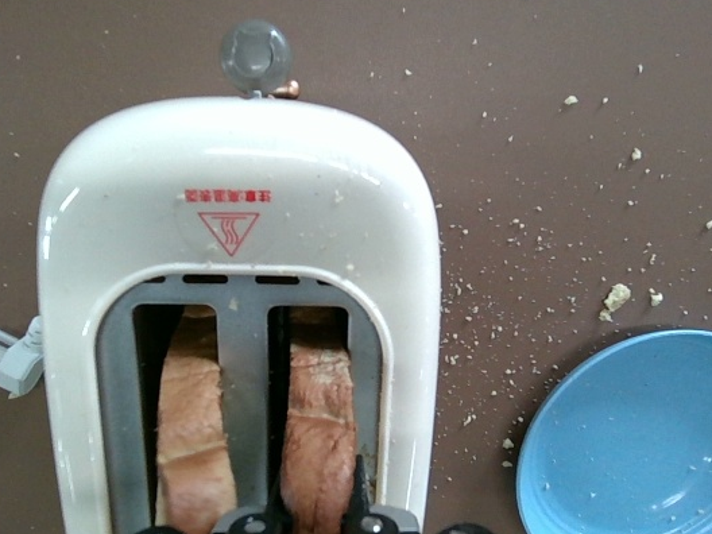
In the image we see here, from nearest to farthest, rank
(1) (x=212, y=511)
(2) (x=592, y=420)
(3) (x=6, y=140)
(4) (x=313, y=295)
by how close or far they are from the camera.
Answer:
(1) (x=212, y=511), (4) (x=313, y=295), (3) (x=6, y=140), (2) (x=592, y=420)

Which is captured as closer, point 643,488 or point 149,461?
point 149,461

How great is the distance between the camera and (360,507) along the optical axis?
0.415ft

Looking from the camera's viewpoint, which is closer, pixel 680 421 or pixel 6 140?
pixel 6 140

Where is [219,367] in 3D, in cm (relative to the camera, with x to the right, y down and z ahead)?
(-4.3, 3.2, 16.3)

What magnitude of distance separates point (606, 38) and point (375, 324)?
24.9cm

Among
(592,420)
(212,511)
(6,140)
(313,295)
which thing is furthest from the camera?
(592,420)

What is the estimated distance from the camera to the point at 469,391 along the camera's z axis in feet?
1.14

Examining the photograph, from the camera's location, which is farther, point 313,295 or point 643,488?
point 643,488

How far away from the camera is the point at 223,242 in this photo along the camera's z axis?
15.2 centimetres

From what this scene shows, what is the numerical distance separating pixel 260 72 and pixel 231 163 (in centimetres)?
3.4

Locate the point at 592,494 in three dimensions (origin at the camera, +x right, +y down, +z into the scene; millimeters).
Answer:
(171, 164, 368)

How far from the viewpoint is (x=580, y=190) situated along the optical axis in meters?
0.32

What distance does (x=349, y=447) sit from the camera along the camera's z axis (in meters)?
0.14

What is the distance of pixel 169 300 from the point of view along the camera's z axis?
15.9cm

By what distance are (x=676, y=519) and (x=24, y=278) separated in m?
0.47

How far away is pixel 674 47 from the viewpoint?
0.31 meters

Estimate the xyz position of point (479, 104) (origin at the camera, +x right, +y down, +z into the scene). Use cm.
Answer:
(7.2, -9.4, 30.7)

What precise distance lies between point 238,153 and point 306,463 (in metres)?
0.09

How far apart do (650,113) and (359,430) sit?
0.27 metres

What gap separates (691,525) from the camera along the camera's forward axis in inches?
14.78

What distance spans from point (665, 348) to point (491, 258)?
13.0 centimetres

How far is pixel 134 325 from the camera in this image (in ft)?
0.53
